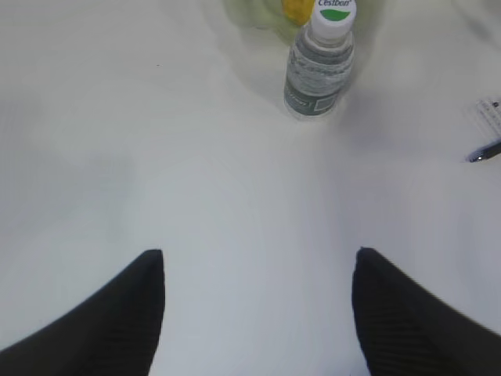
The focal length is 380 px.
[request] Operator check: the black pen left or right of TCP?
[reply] right
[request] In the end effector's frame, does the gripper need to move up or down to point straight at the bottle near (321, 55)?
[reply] up
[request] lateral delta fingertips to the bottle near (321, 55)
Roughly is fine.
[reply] 5 cm right
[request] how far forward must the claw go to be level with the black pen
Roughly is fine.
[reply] 31 cm
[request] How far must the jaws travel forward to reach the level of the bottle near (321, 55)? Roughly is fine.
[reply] 24 cm
